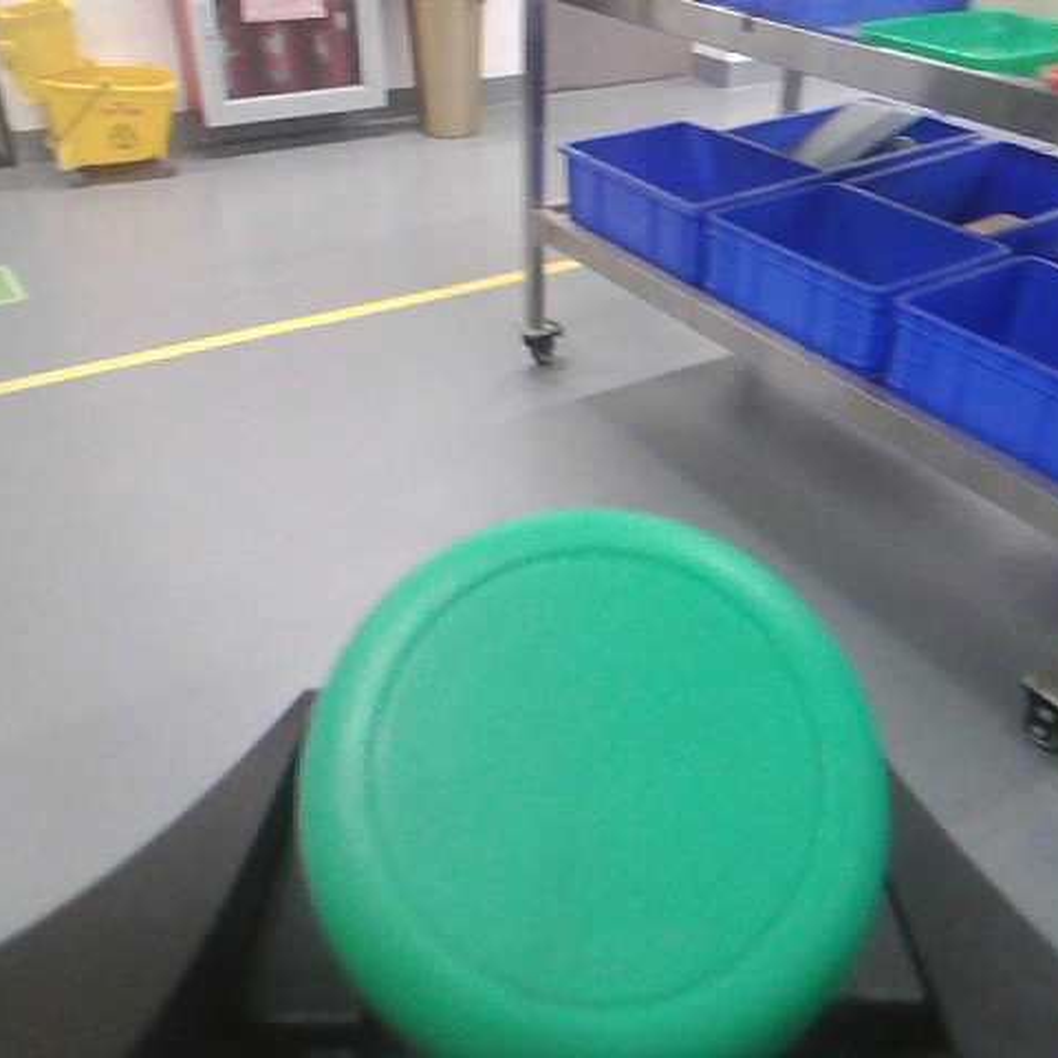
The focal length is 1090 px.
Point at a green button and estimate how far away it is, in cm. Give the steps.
Pixel: (596, 781)
Opposite edges: (300, 784), (884, 784)
Size in the image = 884 - 300 = 584 px
True size ≈ 4.1 cm
Distance from the camera = focal length * true size / size in the image = 1090 * 4.1 / 584 = 7.7 cm
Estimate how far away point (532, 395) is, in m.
2.45
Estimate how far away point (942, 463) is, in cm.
158.2
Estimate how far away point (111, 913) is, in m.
0.08
